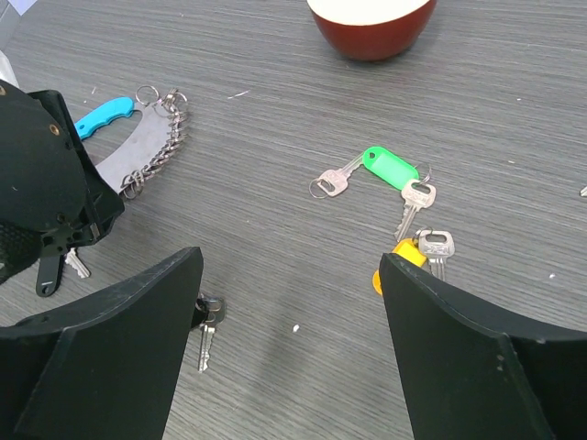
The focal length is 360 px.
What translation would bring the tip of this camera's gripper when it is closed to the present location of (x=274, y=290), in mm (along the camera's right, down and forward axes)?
(-12, 34, 116)

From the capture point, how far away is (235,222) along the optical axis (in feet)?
0.977

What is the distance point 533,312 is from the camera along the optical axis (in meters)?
0.225

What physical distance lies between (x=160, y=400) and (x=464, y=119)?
0.297 m

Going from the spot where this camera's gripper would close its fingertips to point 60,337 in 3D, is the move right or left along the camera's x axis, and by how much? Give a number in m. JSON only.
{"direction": "left", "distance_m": 0.039}

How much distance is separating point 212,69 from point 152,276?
335 mm

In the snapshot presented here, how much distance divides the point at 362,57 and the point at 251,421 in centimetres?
30.6

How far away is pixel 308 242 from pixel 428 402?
7.22 inches

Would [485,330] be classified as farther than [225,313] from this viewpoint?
No

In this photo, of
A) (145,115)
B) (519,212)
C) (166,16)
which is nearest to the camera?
(519,212)

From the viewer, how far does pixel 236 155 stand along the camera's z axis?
0.329 meters

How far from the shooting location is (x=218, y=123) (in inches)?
13.84

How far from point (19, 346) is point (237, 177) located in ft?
0.886

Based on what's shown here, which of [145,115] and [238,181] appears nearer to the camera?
[238,181]

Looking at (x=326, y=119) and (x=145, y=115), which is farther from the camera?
(x=145, y=115)

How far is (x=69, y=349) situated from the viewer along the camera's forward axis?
0.215 feet

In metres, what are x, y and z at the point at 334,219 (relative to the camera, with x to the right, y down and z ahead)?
(0.031, 0.000, 0.281)

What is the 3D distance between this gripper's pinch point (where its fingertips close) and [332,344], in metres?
0.116

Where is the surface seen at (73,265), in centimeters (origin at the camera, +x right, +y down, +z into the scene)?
(-19.1, 4.0, 30.8)

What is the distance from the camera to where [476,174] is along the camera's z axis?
0.898 ft

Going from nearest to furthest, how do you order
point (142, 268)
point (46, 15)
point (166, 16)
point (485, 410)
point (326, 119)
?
point (485, 410)
point (142, 268)
point (326, 119)
point (166, 16)
point (46, 15)

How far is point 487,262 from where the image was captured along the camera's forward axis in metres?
0.244

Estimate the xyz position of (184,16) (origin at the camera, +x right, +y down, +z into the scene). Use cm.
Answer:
(-13.8, -25.4, 44.6)

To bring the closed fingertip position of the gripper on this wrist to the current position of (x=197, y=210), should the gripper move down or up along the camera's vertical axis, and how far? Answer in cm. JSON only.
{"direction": "up", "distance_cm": 2.6}

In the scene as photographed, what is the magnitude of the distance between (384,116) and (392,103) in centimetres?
1.7

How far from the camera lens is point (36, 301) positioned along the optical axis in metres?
0.302

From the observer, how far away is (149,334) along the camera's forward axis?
100 millimetres
